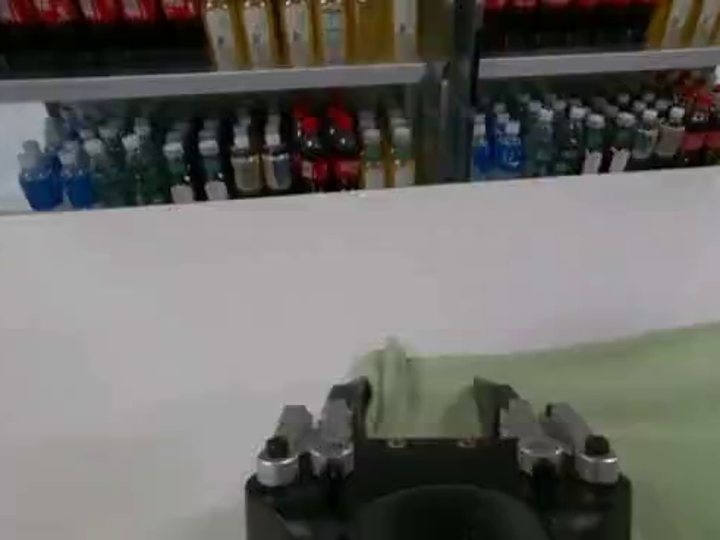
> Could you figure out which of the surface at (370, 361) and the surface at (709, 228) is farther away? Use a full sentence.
Between the surface at (370, 361) and the surface at (709, 228), the one lying at greater depth is the surface at (709, 228).
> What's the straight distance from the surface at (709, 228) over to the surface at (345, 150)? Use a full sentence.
The surface at (345, 150) lies at a distance from the surface at (709, 228) of about 0.852 m.
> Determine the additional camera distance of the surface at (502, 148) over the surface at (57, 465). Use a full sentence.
Behind the surface at (57, 465), at a greater camera distance, sits the surface at (502, 148), by 0.936 m.
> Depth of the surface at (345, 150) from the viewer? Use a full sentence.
The surface at (345, 150) lies at roughly 1.105 m from the camera.
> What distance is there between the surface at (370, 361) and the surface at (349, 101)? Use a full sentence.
Between the surface at (370, 361) and the surface at (349, 101), the distance is 1.088 m.
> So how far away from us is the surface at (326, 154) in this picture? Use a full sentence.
As far as I can tell, the surface at (326, 154) is 1.114 m from the camera.
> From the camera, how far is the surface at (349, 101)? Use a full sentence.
The surface at (349, 101) has a depth from the camera of 1.228 m.
